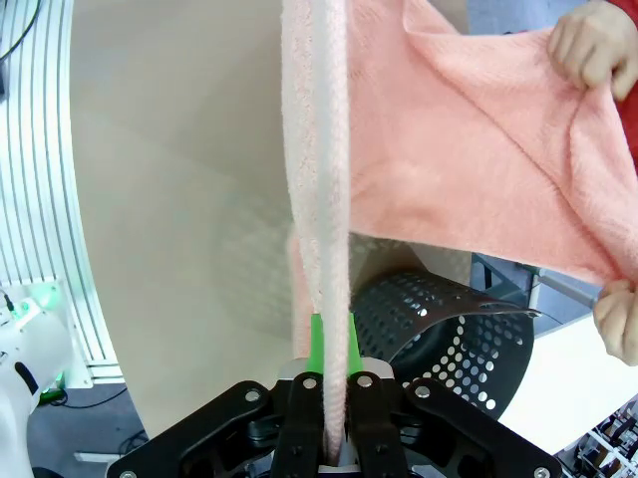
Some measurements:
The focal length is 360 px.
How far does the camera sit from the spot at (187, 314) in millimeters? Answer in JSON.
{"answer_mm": 489}
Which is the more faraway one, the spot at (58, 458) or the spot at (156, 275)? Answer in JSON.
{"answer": "spot at (58, 458)"}
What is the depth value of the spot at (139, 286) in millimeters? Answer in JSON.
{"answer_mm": 461}
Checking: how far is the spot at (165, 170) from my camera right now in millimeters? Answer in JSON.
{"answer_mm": 432}
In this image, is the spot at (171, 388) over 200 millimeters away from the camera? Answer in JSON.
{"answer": true}
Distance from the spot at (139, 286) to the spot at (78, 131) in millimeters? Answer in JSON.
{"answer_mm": 232}
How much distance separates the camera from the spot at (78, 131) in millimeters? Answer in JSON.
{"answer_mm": 387}
